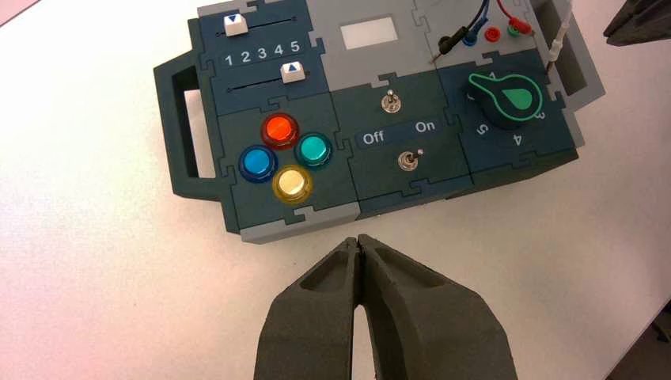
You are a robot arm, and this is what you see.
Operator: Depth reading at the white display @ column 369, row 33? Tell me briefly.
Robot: Close to 12.2 inches.
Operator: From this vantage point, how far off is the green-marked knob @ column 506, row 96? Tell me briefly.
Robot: 11.0 inches.
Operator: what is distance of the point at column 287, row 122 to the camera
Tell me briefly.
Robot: 11.1 inches.
